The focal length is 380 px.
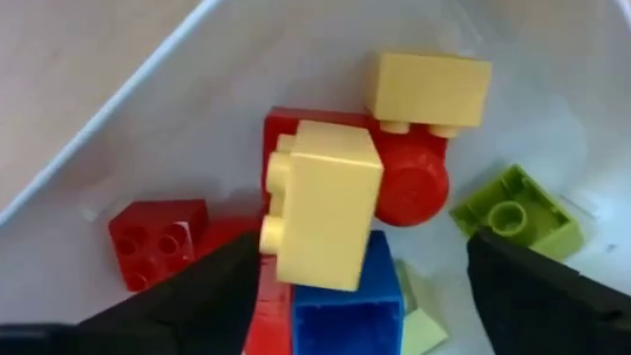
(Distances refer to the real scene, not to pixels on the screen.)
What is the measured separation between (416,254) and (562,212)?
0.056 m

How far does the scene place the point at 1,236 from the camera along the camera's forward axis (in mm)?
172

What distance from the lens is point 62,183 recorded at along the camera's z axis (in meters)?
0.164

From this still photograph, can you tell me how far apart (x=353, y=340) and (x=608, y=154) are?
0.129m

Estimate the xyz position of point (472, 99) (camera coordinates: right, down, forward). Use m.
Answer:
(0.046, -0.023, 0.111)

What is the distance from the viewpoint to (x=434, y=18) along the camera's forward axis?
0.438 feet

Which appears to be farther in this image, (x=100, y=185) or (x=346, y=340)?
(x=100, y=185)

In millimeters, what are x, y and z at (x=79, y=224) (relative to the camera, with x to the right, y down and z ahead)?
(-104, 21, 169)

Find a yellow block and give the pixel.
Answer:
(321, 206)

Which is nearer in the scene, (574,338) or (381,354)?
(574,338)

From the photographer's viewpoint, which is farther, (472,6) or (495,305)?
(472,6)

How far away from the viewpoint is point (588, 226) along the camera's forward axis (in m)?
0.161

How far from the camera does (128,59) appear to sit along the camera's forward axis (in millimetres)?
144

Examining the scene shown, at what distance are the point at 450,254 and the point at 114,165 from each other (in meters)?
0.142

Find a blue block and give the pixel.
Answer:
[346, 313]

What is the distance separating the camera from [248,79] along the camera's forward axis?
0.142m

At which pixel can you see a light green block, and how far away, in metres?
[520, 211], 0.131 metres

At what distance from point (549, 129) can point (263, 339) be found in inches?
5.37

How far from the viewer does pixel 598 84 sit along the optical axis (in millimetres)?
142

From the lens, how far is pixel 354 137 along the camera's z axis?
0.108 metres
